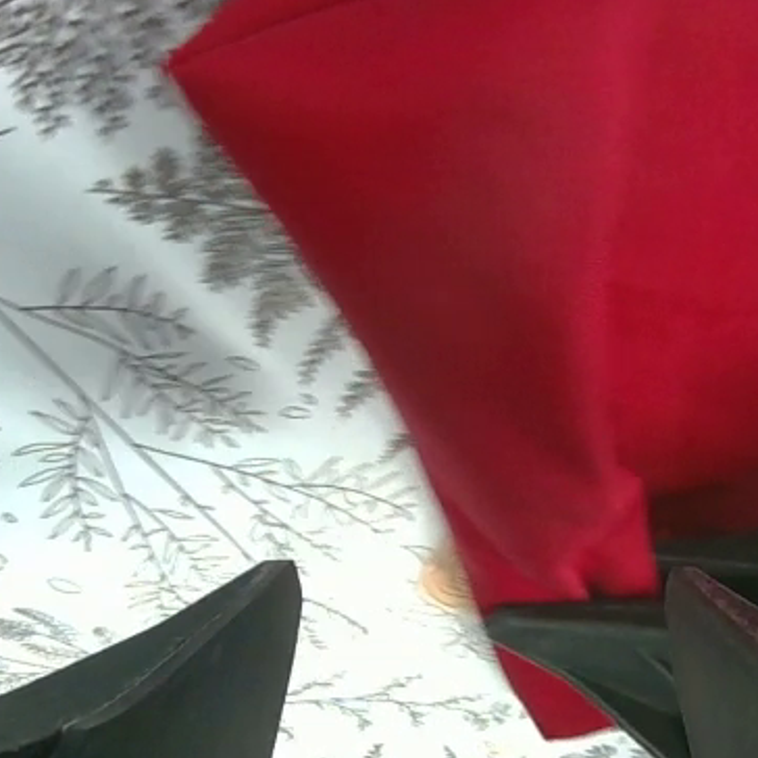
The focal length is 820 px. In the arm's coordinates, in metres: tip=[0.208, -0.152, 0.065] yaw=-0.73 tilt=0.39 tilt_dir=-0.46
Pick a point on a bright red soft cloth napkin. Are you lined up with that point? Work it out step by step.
Bright red soft cloth napkin: pixel (661, 242)
Going straight down, the gripper lands at: (404, 433)
Error right in the image ~ 0.059 m
Error up in the image ~ 0.034 m
Image right, in the arm's axes = (cos(yaw), sin(yaw)) = (cos(-0.73), sin(-0.73)) = (0.745, -0.667)
Image up, in the arm's axes = (-sin(yaw), cos(yaw)) = (0.667, 0.745)
Move = error right * image right + error up * image up = 0.059 * (0.745, -0.667) + 0.034 * (0.667, 0.745) = (0.067, -0.014) m
Goal = tip + move = (0.208, -0.152) + (0.067, -0.014) = (0.275, -0.166) m
Length of the move = sqrt(0.067**2 + (-0.014)**2) = 0.068 m
Lined up (within 0.02 m)? 0.068 >= 0.02, so no
